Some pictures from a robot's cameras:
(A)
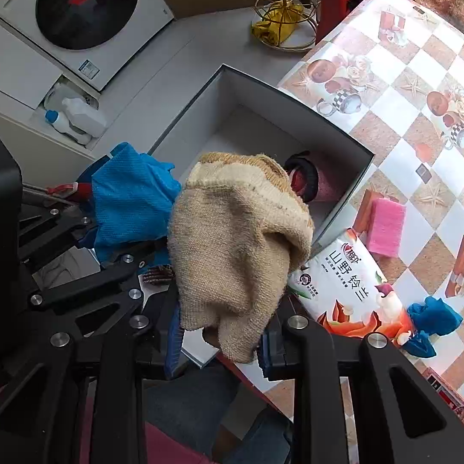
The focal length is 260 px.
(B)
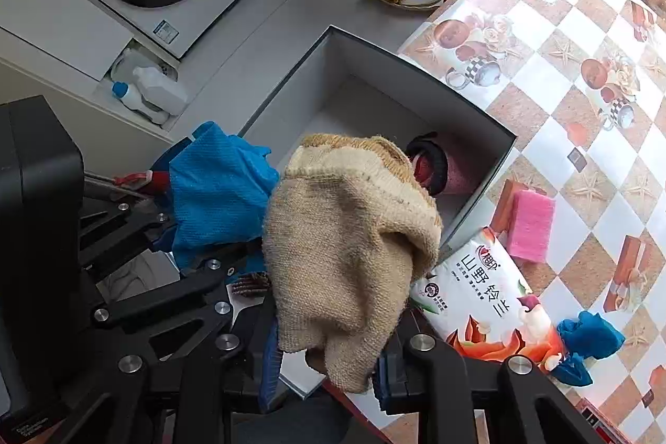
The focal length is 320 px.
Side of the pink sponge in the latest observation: right.
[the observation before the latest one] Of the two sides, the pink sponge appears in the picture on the right.
